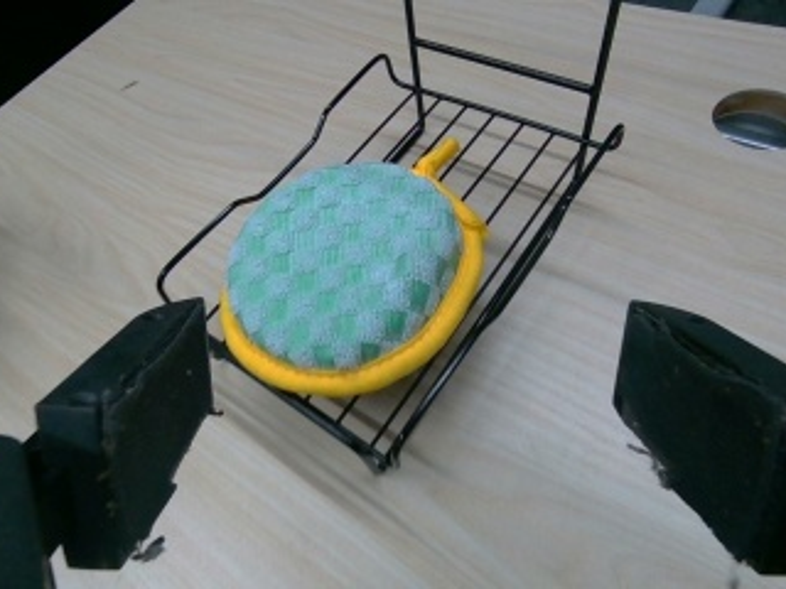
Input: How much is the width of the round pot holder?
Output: 11.7 cm or so.
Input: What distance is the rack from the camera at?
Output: Close to 31.6 cm.
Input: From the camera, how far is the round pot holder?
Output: The camera is 22.2 cm from the round pot holder.
